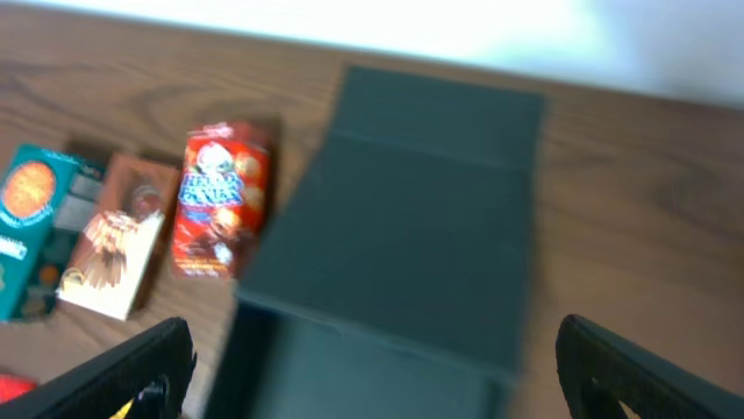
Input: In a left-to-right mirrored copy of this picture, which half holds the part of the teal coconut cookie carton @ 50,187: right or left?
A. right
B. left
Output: A
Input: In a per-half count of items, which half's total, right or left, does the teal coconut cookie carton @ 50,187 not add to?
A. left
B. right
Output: B
